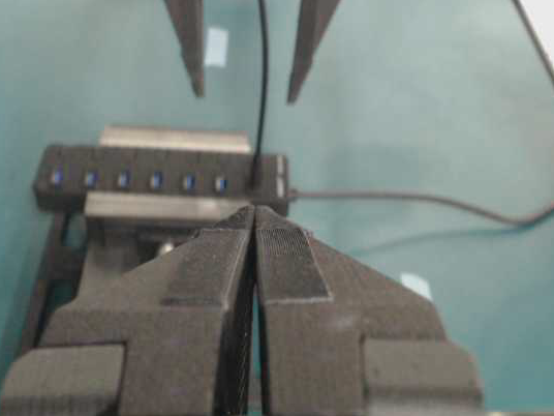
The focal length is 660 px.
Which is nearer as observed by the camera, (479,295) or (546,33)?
(479,295)

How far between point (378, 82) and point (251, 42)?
0.128 meters

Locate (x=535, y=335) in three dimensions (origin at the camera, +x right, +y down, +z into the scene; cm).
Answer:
(17.1, 8.4, 43.6)

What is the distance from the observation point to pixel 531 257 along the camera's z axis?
481 millimetres

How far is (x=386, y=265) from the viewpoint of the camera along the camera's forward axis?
1.519 feet

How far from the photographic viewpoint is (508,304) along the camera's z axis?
45.1 centimetres

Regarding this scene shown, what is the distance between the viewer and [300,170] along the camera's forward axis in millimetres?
519

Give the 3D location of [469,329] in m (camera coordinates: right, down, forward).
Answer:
(0.127, 0.080, 0.434)

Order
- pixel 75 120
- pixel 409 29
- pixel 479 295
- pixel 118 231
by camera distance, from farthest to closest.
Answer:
pixel 409 29, pixel 75 120, pixel 479 295, pixel 118 231

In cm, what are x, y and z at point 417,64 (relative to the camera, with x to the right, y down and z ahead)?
(13.5, -13.8, 63.1)

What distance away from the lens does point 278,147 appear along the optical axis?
1.754ft

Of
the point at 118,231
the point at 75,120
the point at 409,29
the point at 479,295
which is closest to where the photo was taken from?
the point at 118,231

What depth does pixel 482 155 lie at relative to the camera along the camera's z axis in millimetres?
551

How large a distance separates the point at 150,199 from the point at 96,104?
17.1 centimetres

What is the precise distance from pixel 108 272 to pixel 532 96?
42.5 centimetres

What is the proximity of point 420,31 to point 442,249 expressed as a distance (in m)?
0.288

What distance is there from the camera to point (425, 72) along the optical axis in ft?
2.047

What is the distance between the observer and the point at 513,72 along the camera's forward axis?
2.093 ft

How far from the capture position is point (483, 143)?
56.2cm

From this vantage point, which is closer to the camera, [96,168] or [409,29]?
[96,168]

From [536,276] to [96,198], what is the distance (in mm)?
308

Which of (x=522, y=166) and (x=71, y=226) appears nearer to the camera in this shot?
(x=71, y=226)

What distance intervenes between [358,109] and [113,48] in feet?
0.764
